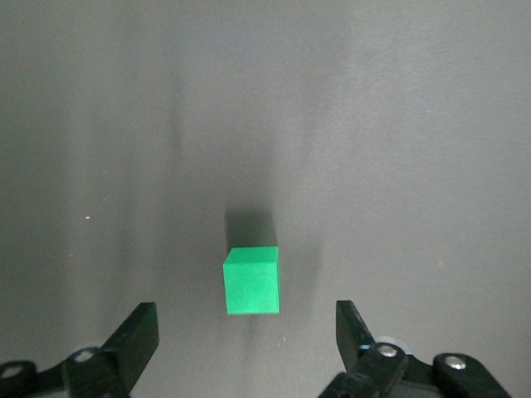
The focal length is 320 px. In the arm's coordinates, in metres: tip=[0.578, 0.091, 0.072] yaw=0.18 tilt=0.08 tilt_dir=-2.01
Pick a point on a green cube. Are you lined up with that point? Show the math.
Green cube: at (252, 279)
Where the gripper would land: (254, 292)
Gap right in the picture ≈ -0.001 m
Gap up in the picture ≈ 0.008 m
Picture right, in the arm's axes = (cos(yaw), sin(yaw)) = (cos(0.18), sin(0.18)) = (0.984, 0.179)
Picture up, in the arm's axes = (-sin(yaw), cos(yaw)) = (-0.179, 0.984)
Move = gap right * picture right + gap up * picture up = -0.001 * (0.984, 0.179) + 0.008 * (-0.179, 0.984) = (-0.002, 0.008) m
New position = tip + move = (0.578, 0.091) + (-0.002, 0.008) = (0.576, 0.099) m
Distance to move = sqrt((-0.002)^2 + 0.008^2) = 0.008 m
Lined up (within 0.02 m)? 0.008 < 0.02, so yes
